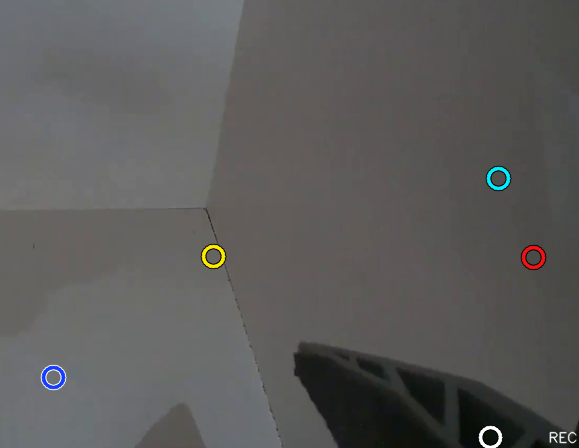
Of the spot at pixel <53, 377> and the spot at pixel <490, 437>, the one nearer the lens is the spot at pixel <490, 437>.
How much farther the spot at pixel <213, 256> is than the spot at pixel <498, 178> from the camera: 26 centimetres.
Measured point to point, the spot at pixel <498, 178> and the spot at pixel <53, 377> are 29 centimetres apart.
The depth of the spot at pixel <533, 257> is 18 centimetres.
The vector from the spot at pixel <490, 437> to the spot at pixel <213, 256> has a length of 38 centimetres.
